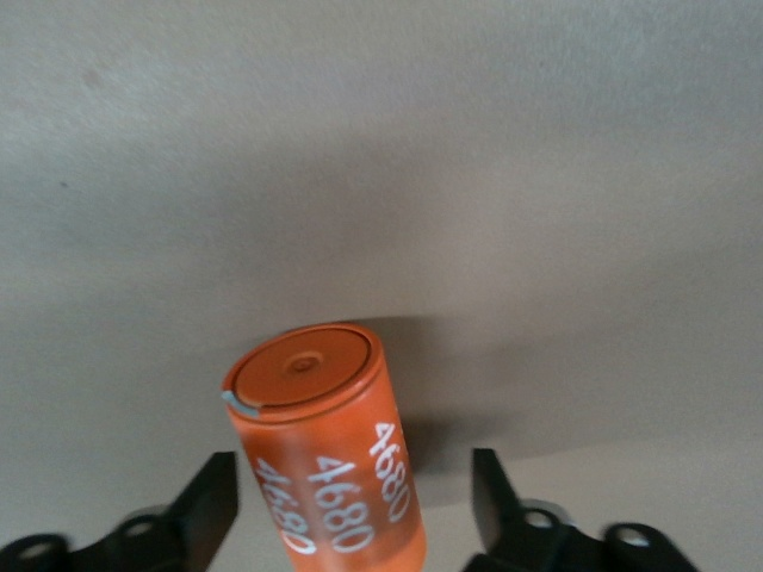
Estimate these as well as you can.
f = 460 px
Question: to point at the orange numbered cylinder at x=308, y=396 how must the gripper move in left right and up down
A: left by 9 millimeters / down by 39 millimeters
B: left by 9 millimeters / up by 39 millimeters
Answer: B

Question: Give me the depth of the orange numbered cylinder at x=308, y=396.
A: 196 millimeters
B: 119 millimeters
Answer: B

